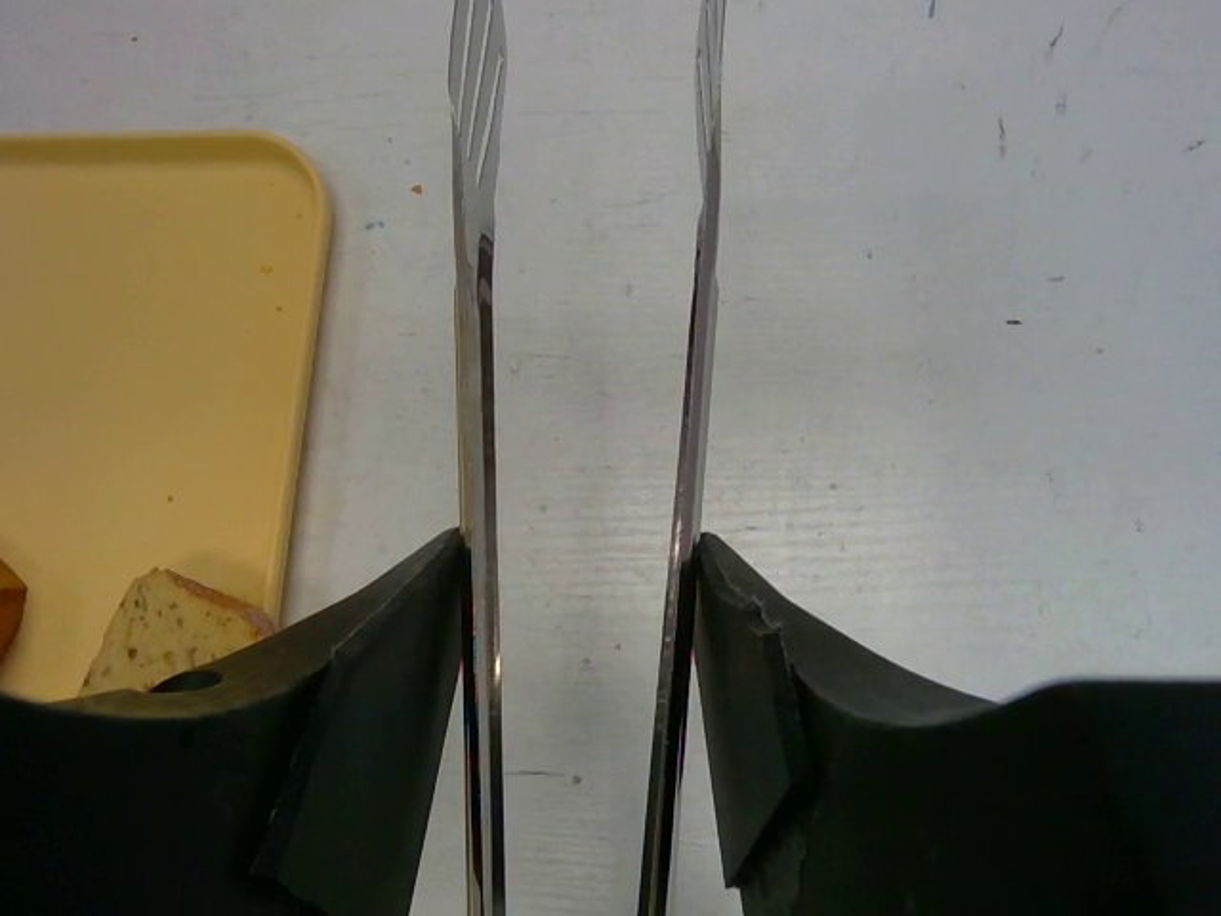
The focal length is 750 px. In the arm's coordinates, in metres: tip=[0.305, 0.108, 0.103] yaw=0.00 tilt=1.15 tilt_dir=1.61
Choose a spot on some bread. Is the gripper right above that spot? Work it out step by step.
Bread: at (176, 624)
Where the gripper would land: (617, 594)
Offset right in the image ≈ -0.120 m
Offset up in the image ≈ -0.012 m
Image right, in the arm's axes = (cos(yaw), sin(yaw)) = (cos(0.00), sin(0.00)) = (1.000, 0.000)
Image up, in the arm's axes = (-sin(yaw), cos(yaw)) = (0.000, 1.000)
Move = offset right * image right + offset up * image up = -0.120 * (1.000, 0.000) + (-0.012) * (0.000, 1.000) = (-0.120, -0.012) m
New position = tip + move = (0.305, 0.108) + (-0.120, -0.012) = (0.185, 0.096) m
Distance to move = sqrt((-0.120)^2 + (-0.012)^2) = 0.121 m
Lined up (within 0.02 m)? 0.121 >= 0.02, so no
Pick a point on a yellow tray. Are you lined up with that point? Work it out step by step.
Yellow tray: at (163, 256)
Where the gripper would land: (617, 594)
Offset right in the image ≈ -0.166 m
Offset up in the image ≈ 0.121 m
Image right, in the arm's axes = (cos(yaw), sin(yaw)) = (cos(0.00), sin(0.00)) = (1.000, 0.000)
Image up, in the arm's axes = (-sin(yaw), cos(yaw)) = (0.000, 1.000)
Move = offset right * image right + offset up * image up = -0.166 * (1.000, 0.000) + 0.121 * (0.000, 1.000) = (-0.166, 0.121) m
New position = tip + move = (0.305, 0.108) + (-0.166, 0.121) = (0.139, 0.229) m
Distance to move = sqrt((-0.166)^2 + 0.121^2) = 0.205 m
Lined up (within 0.02 m)? 0.205 >= 0.02, so no
